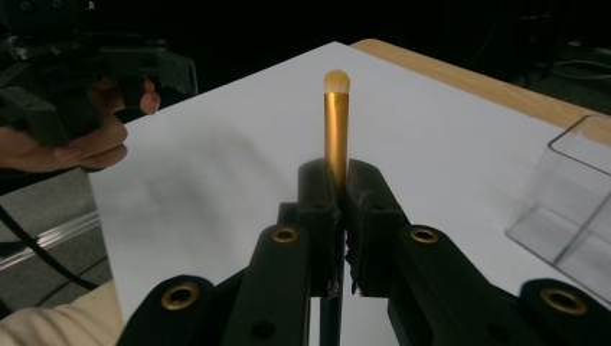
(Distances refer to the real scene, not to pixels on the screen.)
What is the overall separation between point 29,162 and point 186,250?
14.7 centimetres

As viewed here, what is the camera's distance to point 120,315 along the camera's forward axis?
1.031 feet

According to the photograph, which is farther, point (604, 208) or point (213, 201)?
point (213, 201)

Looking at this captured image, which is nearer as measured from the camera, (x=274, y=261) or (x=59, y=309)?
(x=274, y=261)

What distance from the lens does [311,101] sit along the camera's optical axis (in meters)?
0.490

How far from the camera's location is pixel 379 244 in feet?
0.248

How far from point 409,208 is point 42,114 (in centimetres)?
29.5

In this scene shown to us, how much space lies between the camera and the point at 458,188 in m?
0.329

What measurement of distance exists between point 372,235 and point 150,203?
1.163 feet

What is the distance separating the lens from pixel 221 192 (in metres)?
0.367

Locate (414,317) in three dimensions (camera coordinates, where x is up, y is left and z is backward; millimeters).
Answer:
(-31, -23, -66)

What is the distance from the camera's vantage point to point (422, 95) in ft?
1.529

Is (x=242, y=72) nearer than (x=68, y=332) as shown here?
No

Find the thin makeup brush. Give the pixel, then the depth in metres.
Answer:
(335, 123), 0.086 metres

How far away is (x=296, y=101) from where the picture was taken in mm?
496

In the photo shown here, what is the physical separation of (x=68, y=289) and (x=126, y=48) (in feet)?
3.675

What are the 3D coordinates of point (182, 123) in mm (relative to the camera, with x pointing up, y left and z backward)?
(78, 193, -492)

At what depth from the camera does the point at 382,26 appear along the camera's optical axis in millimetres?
1476
